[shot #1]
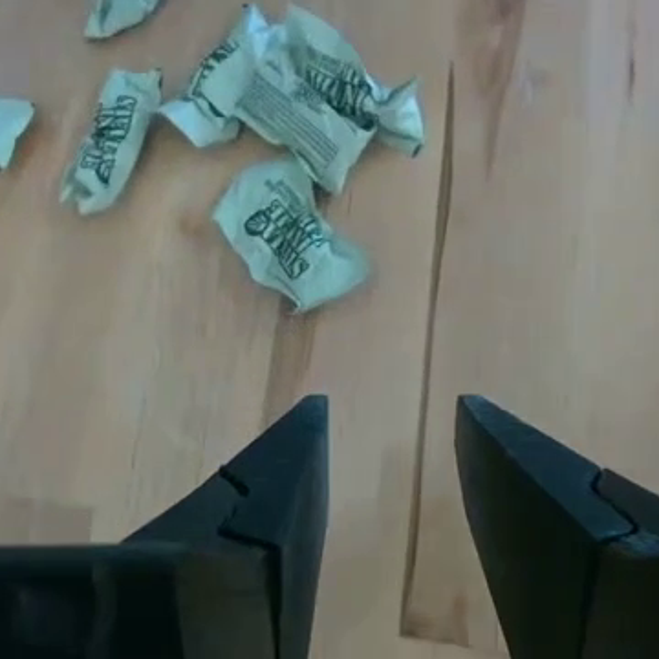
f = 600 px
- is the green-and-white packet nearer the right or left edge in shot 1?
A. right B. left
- B
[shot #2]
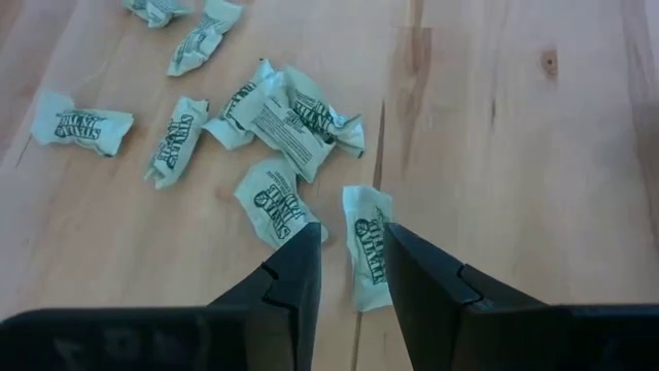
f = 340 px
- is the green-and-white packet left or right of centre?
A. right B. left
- B
